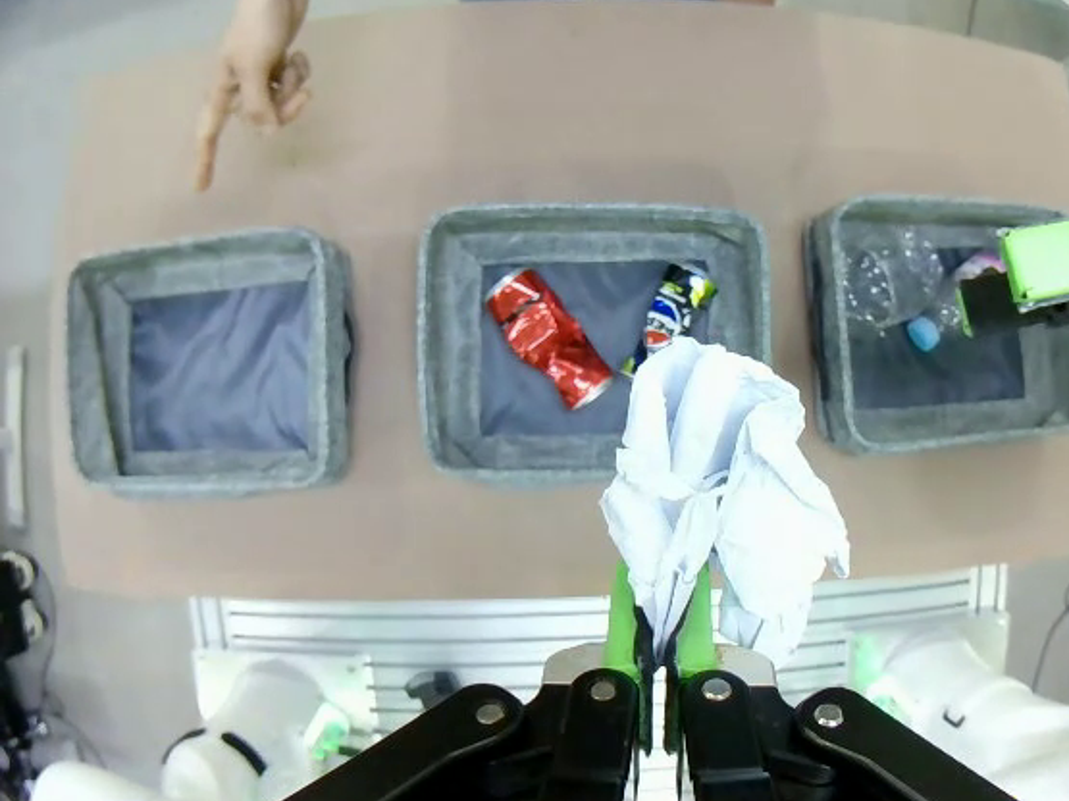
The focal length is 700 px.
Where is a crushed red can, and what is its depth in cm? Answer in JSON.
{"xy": [546, 337], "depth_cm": 58.6}
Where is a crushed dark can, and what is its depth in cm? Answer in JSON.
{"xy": [682, 295], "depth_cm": 58.8}
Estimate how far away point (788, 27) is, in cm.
63.7
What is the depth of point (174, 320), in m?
0.596
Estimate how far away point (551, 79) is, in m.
0.623
